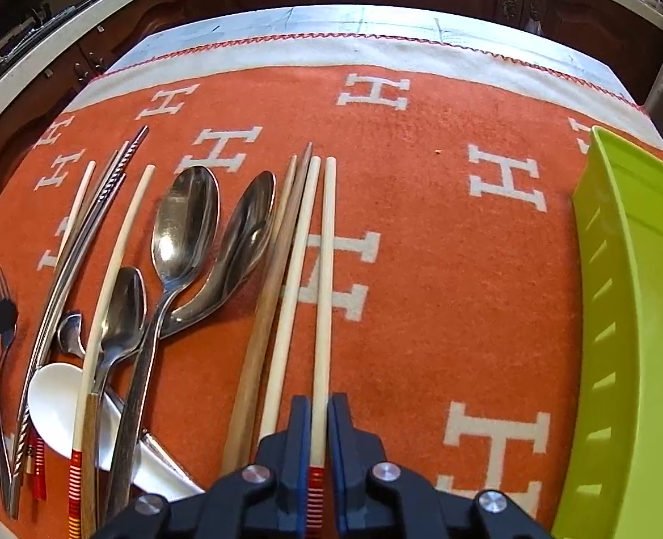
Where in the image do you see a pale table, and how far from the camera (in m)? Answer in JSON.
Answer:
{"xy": [258, 21], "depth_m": 0.340}

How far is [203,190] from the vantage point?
0.517 ft

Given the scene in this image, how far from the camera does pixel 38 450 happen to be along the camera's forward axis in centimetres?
11.2

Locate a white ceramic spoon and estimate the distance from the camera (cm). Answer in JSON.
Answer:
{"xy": [54, 405], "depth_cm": 11.2}

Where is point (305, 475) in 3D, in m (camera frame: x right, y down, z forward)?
(-0.006, 0.050, 0.074)

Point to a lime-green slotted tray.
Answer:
(655, 321)

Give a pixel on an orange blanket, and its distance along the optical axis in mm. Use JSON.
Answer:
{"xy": [430, 219], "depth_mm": 162}

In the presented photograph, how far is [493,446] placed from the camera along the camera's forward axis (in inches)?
4.29

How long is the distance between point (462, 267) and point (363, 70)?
182 millimetres

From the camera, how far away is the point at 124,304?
0.136 metres

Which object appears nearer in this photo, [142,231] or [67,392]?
[67,392]

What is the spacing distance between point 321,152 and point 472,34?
266mm

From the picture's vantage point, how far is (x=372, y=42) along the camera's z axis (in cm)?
26.8

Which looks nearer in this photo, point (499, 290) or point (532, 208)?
point (499, 290)

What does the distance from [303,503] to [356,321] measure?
0.082 metres

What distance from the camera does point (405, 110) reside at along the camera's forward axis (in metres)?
0.208

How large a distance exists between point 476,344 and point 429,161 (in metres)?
0.104

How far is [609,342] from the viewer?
3.87 inches

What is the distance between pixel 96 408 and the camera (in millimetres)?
111

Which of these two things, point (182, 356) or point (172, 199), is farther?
point (172, 199)

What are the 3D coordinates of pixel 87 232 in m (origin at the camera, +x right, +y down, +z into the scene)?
(-0.149, -0.028, 0.175)
